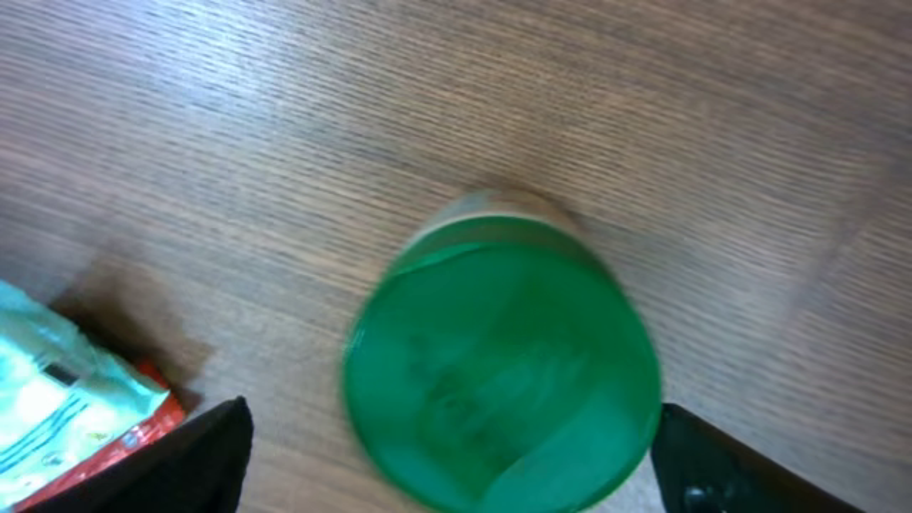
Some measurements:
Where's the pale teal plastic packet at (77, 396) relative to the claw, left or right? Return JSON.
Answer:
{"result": "left"}
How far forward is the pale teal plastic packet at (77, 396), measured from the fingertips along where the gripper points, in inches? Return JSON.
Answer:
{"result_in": 2.4}
